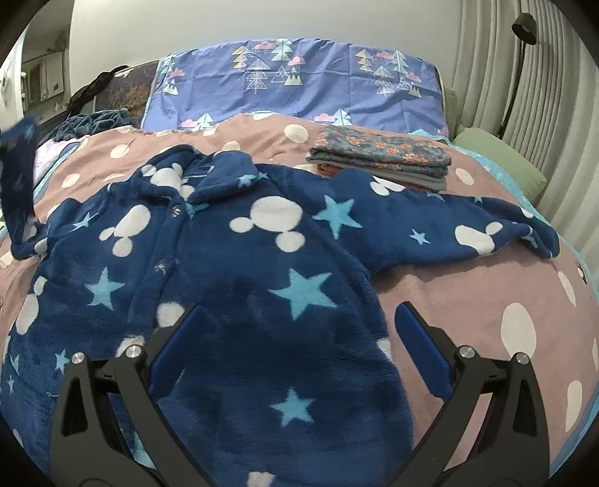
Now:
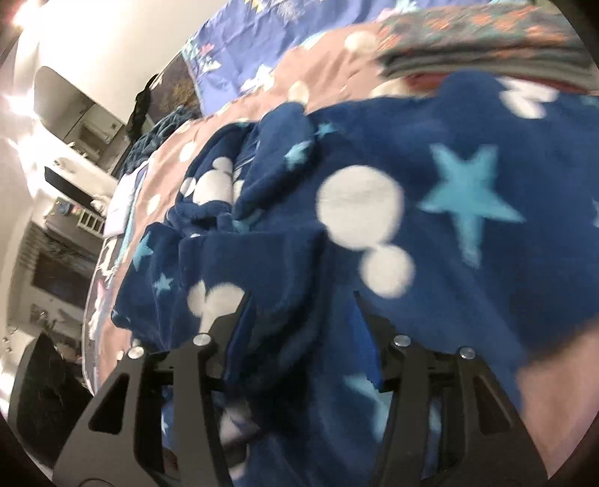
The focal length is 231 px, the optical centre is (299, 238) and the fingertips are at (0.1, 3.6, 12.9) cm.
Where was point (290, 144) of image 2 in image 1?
[241, 174]
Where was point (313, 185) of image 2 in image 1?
[250, 199]
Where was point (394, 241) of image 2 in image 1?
[296, 229]
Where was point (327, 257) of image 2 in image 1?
[255, 233]
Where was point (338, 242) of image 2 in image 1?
[263, 227]
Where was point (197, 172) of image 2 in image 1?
[158, 164]
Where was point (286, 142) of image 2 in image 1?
[238, 172]
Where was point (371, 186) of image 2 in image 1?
[287, 207]
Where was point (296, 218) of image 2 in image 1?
[236, 213]
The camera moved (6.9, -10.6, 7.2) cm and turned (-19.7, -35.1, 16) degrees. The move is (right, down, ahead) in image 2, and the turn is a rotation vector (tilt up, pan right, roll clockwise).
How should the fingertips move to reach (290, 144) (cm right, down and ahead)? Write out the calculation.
Same point in image 1: (241, 174)
Lens distortion: small
Without the rotation = (241, 174) rotated by (19.7, 35.1, -16) degrees = (357, 74)
Disparity in y = 74 − 144 = -70 px
Pixels from centre = 74 − 238 = -164 px
Depth = (focal length × move down − pixels from centre × move ahead) / disparity = (231 × (-10.6) − (-164) × 7.2) / (-70) = (-2448.6 − (-1180.8)) / (-70) = -1267.8 / (-70) = 18.1 cm
Right of the camera ≈ -0.8 cm
Down from the camera ≈ -7.8 cm
Offset = (right, down, depth) − fingertips = (-0.8, -7.8, 18.1) − (0.1, 3.6, 12.9) = (-0.9, -11.4, 5.2) cm
If I closed now, would that point be between the fingertips? no
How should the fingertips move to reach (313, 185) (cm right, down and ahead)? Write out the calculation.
Same point in image 1: (250, 199)
Lens distortion: small
Without the rotation = (250, 199) rotated by (19.7, 35.1, -16) degrees = (376, 99)
Disparity in y = 99 − 185 = -86 px
Pixels from centre = 99 − 238 = -139 px
Depth = (focal length × move down − pixels from centre × move ahead) / disparity = (231 × (-10.6) − (-139) × 7.2) / (-86) = (-2448.6 − (-1000.8)) / (-86) = -1447.8 / (-86) = 16.8 cm
Right of the camera = (x − centre x) × depth / focal length = (313 − 299) × 16.8 / 231 = 1.0 cm
Down from the camera = (y − centre y) × depth / focal length = (185 − 238) × 16.8 / 231 = -3.9 cm
Offset = (right, down, depth) − fingertips = (1.0, -3.9, 16.8) − (0.1, 3.6, 12.9) = (0.9, -7.5, 3.9) cm
If I closed now, would that point be between the fingertips? no
